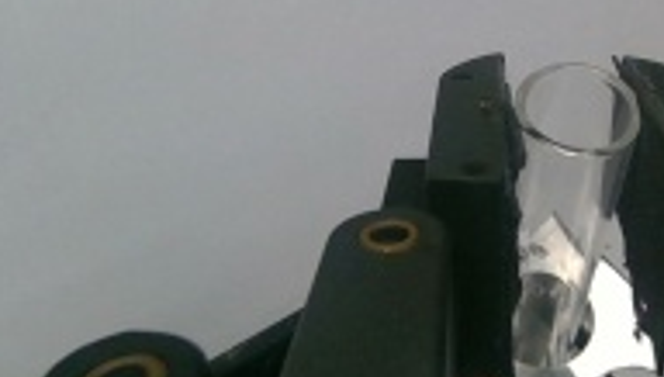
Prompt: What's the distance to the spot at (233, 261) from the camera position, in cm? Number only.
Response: 22

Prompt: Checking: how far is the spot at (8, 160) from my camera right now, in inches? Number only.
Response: 10

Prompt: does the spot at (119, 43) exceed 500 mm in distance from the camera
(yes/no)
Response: No.

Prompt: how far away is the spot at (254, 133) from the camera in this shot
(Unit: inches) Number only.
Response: 10

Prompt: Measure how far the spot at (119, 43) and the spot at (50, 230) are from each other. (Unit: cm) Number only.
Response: 7

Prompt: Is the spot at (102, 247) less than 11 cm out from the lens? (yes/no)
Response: No.

